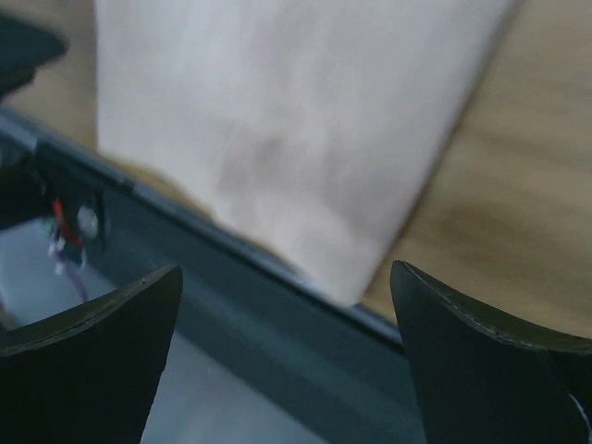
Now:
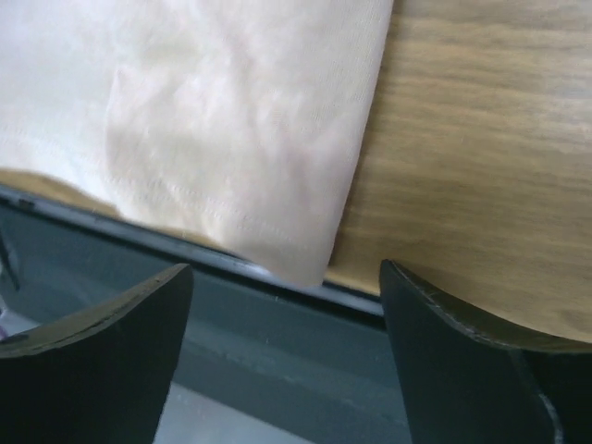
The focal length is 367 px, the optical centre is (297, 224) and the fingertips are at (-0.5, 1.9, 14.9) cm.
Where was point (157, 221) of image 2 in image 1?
[241, 227]
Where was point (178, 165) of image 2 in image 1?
[266, 192]
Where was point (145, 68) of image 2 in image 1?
[261, 124]
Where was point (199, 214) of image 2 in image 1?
[274, 229]
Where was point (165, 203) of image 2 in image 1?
[250, 216]
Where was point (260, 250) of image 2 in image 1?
[314, 265]
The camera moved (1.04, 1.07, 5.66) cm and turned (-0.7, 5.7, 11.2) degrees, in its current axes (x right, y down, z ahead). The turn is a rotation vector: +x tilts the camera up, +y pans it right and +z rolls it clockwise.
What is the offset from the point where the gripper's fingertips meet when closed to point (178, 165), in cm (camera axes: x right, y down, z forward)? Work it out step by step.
Match in image 1: (266, 192)
Lens distortion: small
Without the rotation = (266, 192) rotated by (0.7, -5.7, -11.2) degrees = (223, 197)
Shift in x = 223 - 178 = 45 px
Pixels from centre = 223 - 297 = -74 px
Depth = (focal length · move right - pixels from centre · move ahead) / shift = (367 · 1.04 - (-74) · 5.66) / 45 = (381.68 - (-418.84)) / 45 = 800.52 / 45 = 17.8 cm
Right of the camera = (x - centre x) · depth / focal length = (178 - 297) · 17.8 / 367 = -5.8 cm
Down from the camera = (y - centre y) · depth / focal length = (165 - 224) · 17.8 / 367 = -2.9 cm
From the fingertips = (right, down, depth) - fingertips = (-5.8, -2.9, 17.8) - (-0.5, 1.9, 14.9) = (-5.3, -4.8, 2.9) cm
Is that point where the fingertips would close? no
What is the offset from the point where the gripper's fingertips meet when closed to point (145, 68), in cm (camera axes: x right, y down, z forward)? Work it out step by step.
Match in image 1: (261, 124)
Lens distortion: small
Without the rotation = (261, 124) rotated by (0.7, -5.7, -11.2) degrees = (204, 130)
Shift in y = 130 - 68 = 62 px
Pixels from centre = 130 - 224 = -94 px
Depth = (focal length · move down - pixels from centre · move ahead) / shift = (367 · 1.07 - (-94) · 5.66) / 62 = (392.69 - (-532.04)) / 62 = 924.73 / 62 = 14.9 cm
Right of the camera = (x - centre x) · depth / focal length = (145 - 297) · 14.9 / 367 = -6.2 cm
Down from the camera = (y - centre y) · depth / focal length = (68 - 224) · 14.9 / 367 = -6.3 cm
From the fingertips = (right, down, depth) - fingertips = (-6.2, -6.3, 14.9) - (-0.5, 1.9, 14.9) = (-5.7, -8.2, 0.0) cm
Is that point where the fingertips would close? no
